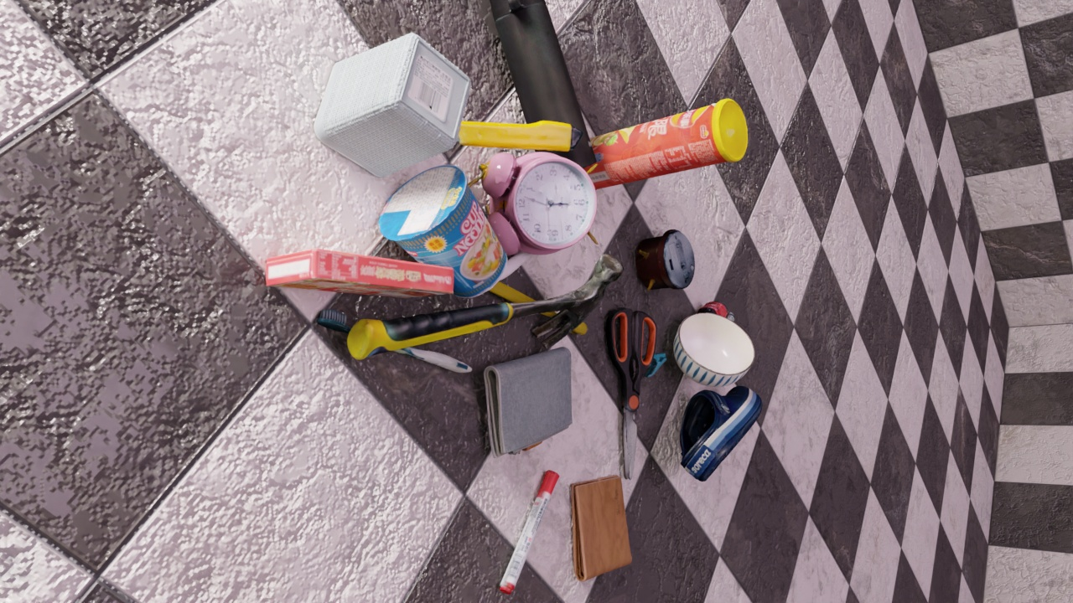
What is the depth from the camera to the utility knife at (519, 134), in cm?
85.1
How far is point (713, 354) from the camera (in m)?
1.097
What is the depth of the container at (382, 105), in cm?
70.8
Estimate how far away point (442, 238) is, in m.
0.715
